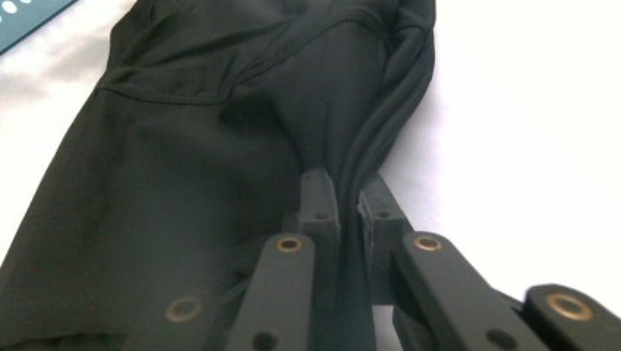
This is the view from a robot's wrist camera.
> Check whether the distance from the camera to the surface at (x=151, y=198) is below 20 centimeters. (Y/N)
Y
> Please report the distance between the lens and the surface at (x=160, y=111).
19.0 centimeters
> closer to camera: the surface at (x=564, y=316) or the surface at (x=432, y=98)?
the surface at (x=564, y=316)
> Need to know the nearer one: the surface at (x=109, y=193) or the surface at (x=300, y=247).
the surface at (x=300, y=247)
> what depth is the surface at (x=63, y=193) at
16.9 centimeters
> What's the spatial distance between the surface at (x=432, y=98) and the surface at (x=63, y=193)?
20.2 centimeters
